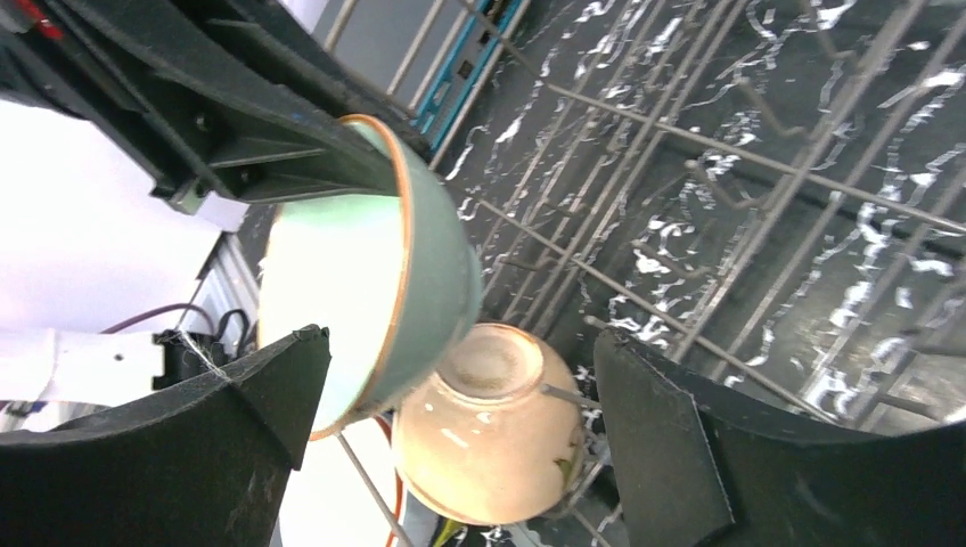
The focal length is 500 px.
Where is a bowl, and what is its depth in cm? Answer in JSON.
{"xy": [488, 435], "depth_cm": 24.3}
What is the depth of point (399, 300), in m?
0.140
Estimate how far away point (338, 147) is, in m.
0.176
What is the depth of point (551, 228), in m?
0.411
